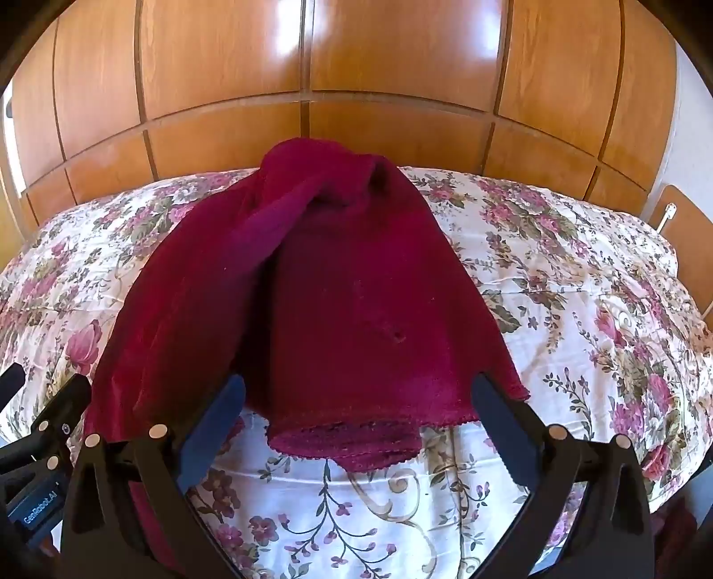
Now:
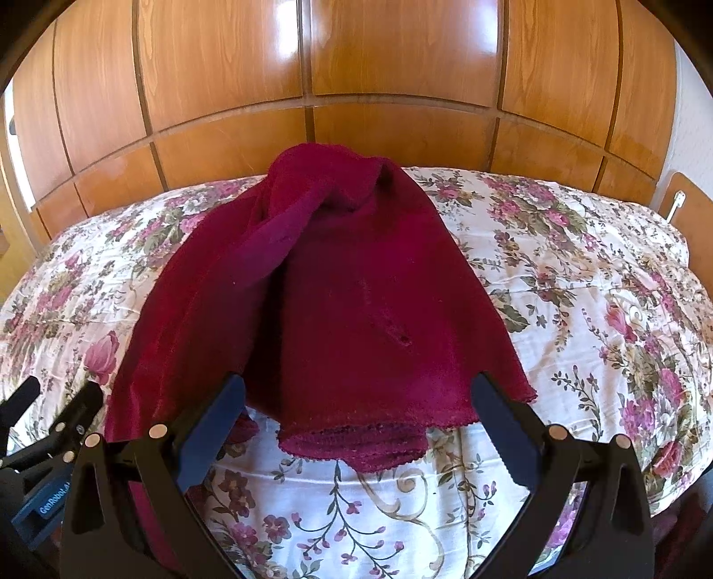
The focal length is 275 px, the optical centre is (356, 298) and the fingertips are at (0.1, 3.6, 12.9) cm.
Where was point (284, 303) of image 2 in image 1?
[275, 297]
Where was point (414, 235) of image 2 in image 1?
[407, 232]
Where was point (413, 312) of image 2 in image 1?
[405, 307]
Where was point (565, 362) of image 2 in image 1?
[556, 364]
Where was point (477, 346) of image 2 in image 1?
[469, 344]
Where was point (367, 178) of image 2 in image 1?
[361, 174]
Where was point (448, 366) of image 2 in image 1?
[442, 365]
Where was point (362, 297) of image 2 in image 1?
[355, 293]
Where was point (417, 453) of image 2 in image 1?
[410, 453]
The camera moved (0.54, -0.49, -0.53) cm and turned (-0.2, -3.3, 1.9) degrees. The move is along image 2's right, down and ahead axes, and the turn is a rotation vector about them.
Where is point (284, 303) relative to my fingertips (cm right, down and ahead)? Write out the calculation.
In image 1: (275, 297)
Lens distortion: small
Without the rotation = (275, 297) rotated by (0.2, 3.3, -1.9) degrees = (292, 298)
Disparity in x = 292 - 284 = 8 px, too small to triangulate
Estimated depth ≈ 16.7 cm
Right of the camera = (x - centre x) * depth / focal length = (284 - 356) * 16.7 / 275 = -4.4 cm
Down from the camera = (y - centre y) * depth / focal length = (303 - 298) * 16.7 / 275 = 0.3 cm
From the fingertips = (right, down, depth) - fingertips = (-4.4, 0.3, 16.7) - (0.1, 3.6, 12.9) = (-4.5, -3.3, 3.8) cm
Between the fingers? no
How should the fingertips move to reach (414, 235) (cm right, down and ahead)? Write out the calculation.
In image 1: (407, 232)
Lens distortion: small
Without the rotation = (407, 232) rotated by (0.2, 3.3, -1.9) degrees = (421, 228)
Disparity in x = 421 - 414 = 7 px, too small to triangulate
Estimated depth ≈ 25.8 cm
Right of the camera ≈ 5.7 cm
Down from the camera ≈ -6.1 cm
From the fingertips = (right, down, depth) - fingertips = (5.7, -6.1, 25.8) - (0.1, 3.6, 12.9) = (5.6, -9.7, 12.9) cm
Between the fingers? no
